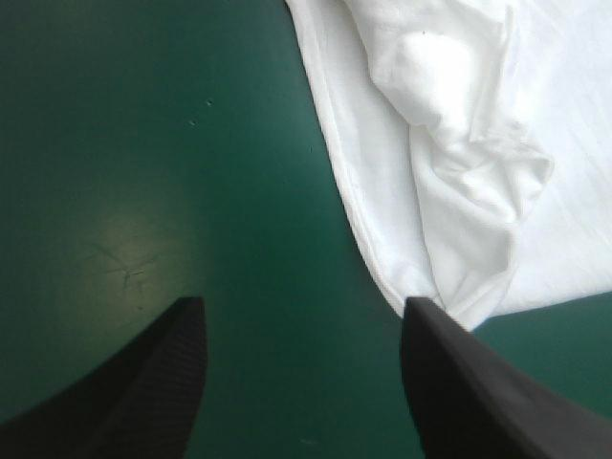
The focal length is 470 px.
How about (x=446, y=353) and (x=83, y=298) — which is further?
(x=83, y=298)

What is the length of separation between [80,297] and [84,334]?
0.064 ft

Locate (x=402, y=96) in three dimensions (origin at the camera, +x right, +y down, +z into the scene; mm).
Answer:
(45, -50, 215)

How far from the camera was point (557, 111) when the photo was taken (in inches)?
8.80

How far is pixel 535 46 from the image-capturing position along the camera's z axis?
22.2 centimetres

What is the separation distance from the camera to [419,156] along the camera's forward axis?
0.742 feet

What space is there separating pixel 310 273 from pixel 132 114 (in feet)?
0.396

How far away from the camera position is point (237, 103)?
0.236 meters

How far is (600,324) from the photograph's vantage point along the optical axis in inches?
9.10

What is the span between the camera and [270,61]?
0.233m

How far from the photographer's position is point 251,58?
23.4cm

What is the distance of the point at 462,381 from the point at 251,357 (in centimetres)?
18.1

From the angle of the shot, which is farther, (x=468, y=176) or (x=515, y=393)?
(x=468, y=176)

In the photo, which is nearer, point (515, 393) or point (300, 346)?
point (515, 393)

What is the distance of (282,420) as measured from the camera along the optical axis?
0.814ft

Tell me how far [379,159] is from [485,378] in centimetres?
16.1

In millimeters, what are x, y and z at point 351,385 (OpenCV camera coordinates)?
(25, 92, 244)

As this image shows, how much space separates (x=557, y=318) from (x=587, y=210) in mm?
54

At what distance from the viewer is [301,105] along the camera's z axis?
0.234 meters

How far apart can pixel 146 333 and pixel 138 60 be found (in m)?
0.179

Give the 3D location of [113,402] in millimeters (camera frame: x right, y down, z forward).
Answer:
(-29, 30, 73)
